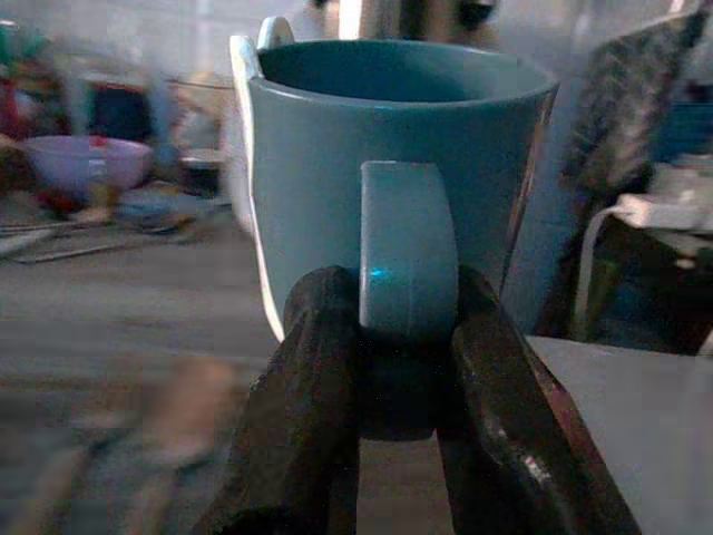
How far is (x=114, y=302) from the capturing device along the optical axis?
35.2cm

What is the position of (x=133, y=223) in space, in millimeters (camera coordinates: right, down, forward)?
(-240, -41, 484)

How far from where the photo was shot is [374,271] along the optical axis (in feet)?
0.228

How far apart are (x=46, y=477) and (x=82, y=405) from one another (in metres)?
0.050

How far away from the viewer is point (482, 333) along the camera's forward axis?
0.220ft

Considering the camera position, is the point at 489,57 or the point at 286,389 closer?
the point at 286,389

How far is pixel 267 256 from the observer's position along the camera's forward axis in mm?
124

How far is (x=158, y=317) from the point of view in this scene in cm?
33.8

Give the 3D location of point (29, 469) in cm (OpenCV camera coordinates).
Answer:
(-14.4, 9.1, 19.9)

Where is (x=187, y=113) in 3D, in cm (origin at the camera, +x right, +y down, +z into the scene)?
(-24.4, -21.5, 65.2)

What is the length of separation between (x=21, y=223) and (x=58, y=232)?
0.135 ft

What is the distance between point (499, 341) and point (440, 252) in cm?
1.6

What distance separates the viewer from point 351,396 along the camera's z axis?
63 millimetres

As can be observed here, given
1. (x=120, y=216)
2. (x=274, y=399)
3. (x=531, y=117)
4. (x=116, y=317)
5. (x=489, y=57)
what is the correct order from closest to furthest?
(x=274, y=399)
(x=531, y=117)
(x=489, y=57)
(x=116, y=317)
(x=120, y=216)

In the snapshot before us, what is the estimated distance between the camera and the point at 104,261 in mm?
412

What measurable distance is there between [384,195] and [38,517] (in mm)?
199

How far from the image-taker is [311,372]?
6.3cm

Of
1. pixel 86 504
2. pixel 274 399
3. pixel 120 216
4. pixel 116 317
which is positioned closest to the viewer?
pixel 274 399

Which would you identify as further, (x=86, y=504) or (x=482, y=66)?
(x=86, y=504)

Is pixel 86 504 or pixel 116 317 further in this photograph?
pixel 116 317

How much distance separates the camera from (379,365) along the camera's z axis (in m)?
0.074

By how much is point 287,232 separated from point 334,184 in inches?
0.96

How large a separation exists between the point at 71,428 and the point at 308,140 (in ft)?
0.718
